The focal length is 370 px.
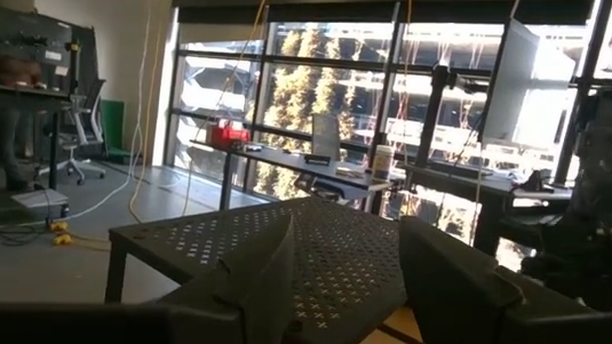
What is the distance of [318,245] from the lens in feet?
1.215

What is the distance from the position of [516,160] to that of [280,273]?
5.272ft

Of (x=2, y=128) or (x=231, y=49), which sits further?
(x=231, y=49)

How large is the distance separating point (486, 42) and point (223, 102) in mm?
2849

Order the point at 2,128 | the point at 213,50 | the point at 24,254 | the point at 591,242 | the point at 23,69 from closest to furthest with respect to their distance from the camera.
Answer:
the point at 591,242, the point at 24,254, the point at 23,69, the point at 2,128, the point at 213,50

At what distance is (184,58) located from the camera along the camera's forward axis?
4.714m

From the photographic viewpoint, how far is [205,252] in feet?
1.005

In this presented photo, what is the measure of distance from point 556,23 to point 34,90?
12.636 feet

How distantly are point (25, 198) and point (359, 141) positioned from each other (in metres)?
2.759

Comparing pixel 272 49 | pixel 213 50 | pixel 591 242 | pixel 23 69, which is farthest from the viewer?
pixel 213 50

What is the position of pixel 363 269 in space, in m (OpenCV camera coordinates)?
(0.050, 0.086, 0.326)

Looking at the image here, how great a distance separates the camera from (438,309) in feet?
0.261

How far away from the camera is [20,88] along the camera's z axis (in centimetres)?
256.5

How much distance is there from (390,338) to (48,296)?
1944 millimetres

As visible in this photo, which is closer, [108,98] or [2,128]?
[2,128]

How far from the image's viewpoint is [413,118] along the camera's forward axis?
3.210 meters

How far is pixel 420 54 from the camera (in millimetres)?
3168

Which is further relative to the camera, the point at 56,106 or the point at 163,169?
the point at 163,169

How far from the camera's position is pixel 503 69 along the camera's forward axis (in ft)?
3.458

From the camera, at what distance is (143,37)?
456.1 centimetres

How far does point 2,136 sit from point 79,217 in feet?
3.280

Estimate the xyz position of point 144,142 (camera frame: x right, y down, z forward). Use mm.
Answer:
(-2079, -384, 4786)

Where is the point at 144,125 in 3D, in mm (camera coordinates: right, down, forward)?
(-2072, -604, 4767)
